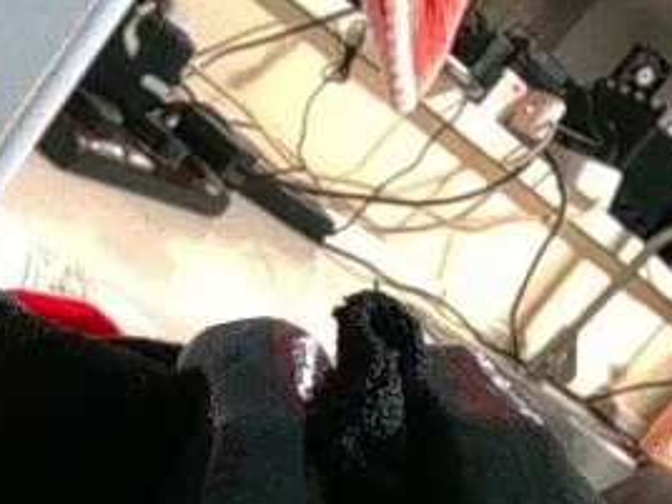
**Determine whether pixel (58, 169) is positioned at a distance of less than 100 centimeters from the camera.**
Yep

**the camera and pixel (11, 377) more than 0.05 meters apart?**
Yep

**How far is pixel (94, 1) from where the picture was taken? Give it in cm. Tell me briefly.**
The distance from the camera to pixel (94, 1) is 29.0 centimeters.

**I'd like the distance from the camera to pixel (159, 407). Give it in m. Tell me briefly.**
The estimated depth of pixel (159, 407) from the camera is 0.093 meters.

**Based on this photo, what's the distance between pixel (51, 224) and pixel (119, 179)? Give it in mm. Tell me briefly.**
The distance separating pixel (51, 224) and pixel (119, 179) is roughly 155 millimeters.

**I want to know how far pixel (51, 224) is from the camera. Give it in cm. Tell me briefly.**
The estimated depth of pixel (51, 224) from the camera is 57.5 centimeters.

